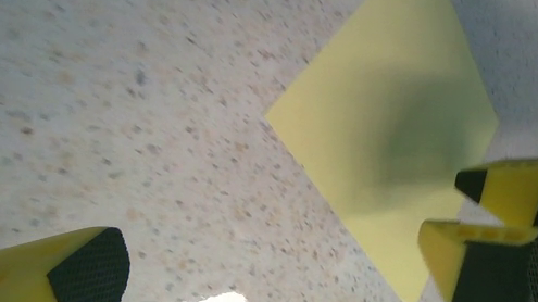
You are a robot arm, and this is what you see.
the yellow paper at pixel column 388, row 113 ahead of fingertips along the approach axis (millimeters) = 172
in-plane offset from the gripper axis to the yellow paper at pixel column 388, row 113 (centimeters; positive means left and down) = [-4, 6]
